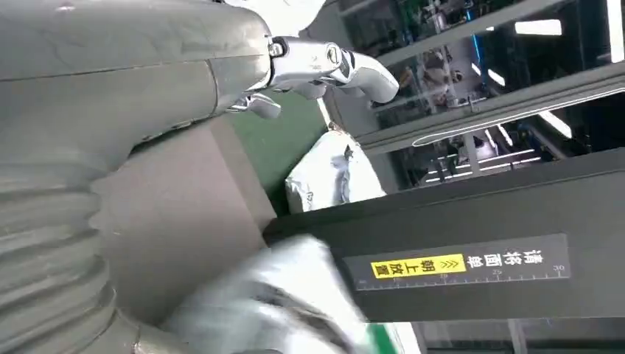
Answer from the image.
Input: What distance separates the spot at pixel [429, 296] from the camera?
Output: The depth is 11.4 in.
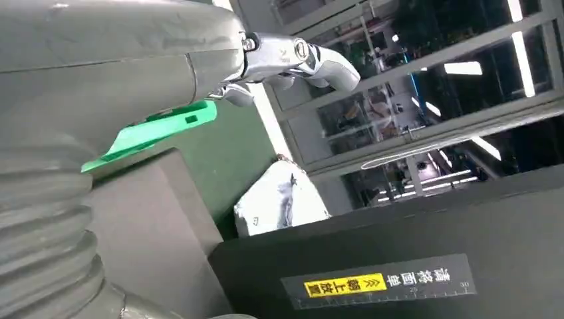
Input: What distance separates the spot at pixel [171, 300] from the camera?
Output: The depth is 10.5 in.
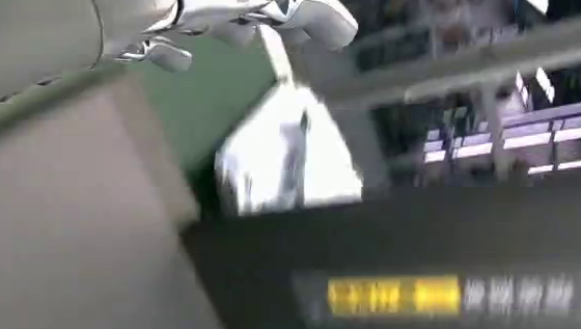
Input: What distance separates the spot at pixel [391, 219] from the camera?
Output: The depth is 10.8 in.
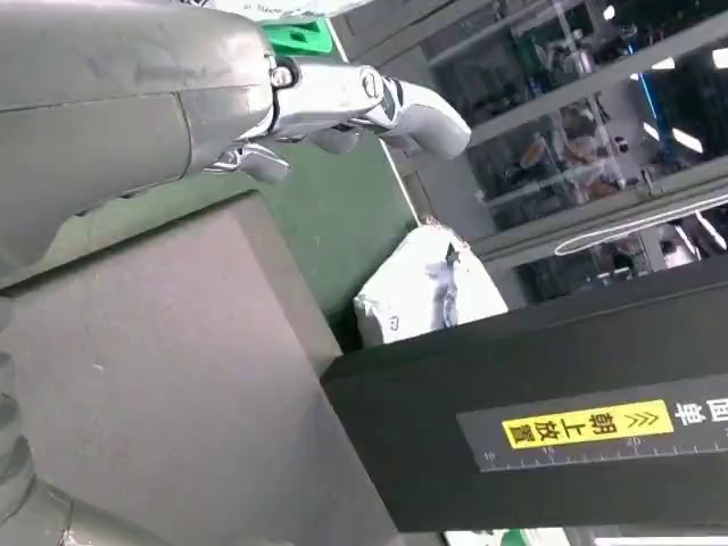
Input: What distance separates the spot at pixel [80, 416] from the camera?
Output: The depth is 7.0 in.
